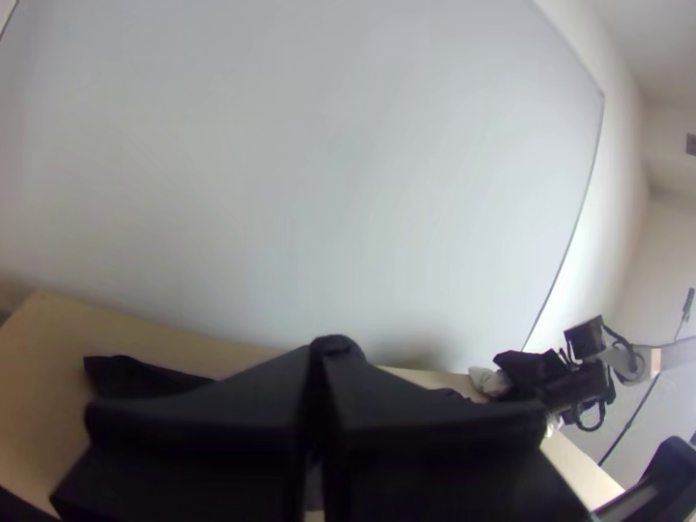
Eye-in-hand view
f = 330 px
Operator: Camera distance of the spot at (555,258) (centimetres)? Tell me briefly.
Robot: From where the picture was taken, the spot at (555,258) is about 110.8 centimetres away.
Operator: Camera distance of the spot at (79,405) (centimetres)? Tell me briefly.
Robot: From where the picture was taken, the spot at (79,405) is about 27.1 centimetres away.
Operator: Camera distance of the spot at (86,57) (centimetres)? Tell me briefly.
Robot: From where the picture was taken, the spot at (86,57) is about 41.6 centimetres away.
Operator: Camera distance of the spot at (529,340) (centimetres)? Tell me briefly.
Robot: From where the picture was taken, the spot at (529,340) is about 120.2 centimetres away.
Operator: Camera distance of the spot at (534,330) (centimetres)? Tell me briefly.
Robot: From where the picture was taken, the spot at (534,330) is about 119.0 centimetres away.
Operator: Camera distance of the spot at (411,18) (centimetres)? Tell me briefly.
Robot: From where the picture was taken, the spot at (411,18) is about 64.2 centimetres away.
